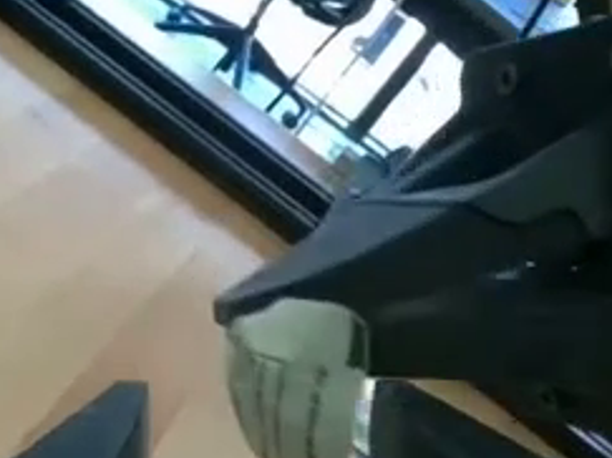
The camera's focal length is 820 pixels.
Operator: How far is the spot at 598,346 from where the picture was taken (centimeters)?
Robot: 13.2 centimeters
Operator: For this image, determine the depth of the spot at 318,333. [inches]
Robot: 4.7 inches
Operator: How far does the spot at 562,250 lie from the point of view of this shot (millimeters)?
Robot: 130 millimeters
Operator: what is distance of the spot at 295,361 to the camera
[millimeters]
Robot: 116 millimeters
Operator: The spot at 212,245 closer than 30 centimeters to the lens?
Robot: no
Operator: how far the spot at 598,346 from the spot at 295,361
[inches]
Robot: 1.9 inches
